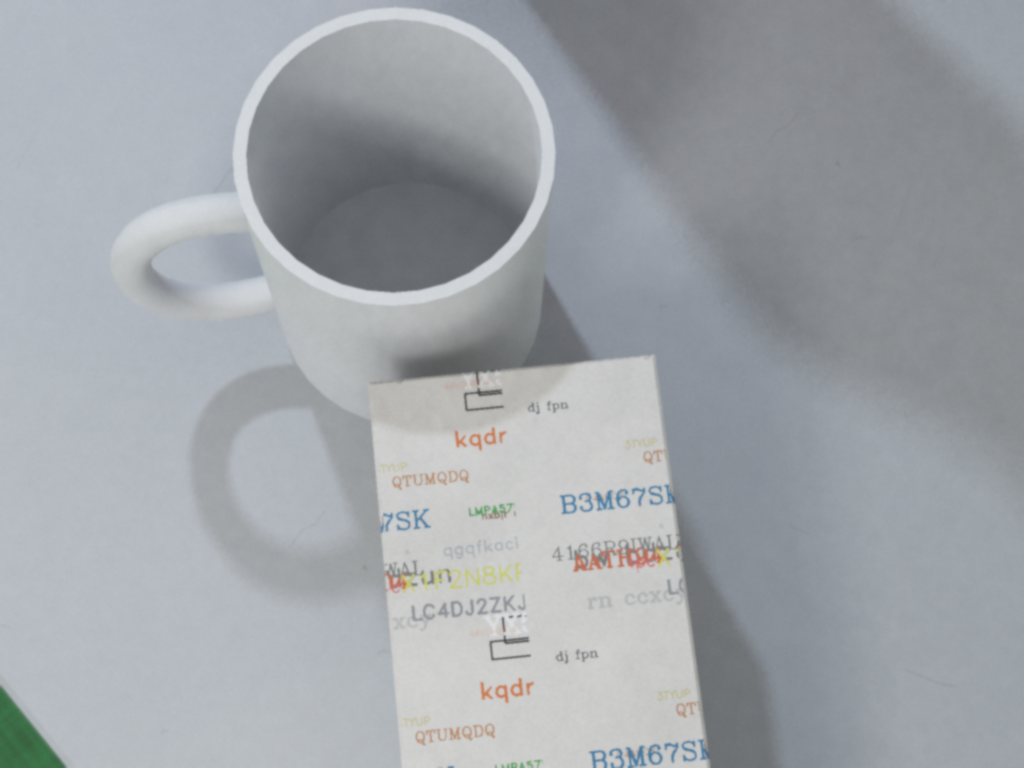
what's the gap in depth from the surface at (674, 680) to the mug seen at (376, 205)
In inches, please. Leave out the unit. 4.3
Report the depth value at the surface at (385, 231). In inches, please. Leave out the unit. 20.8
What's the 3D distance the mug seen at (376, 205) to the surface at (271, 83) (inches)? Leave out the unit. 4.0
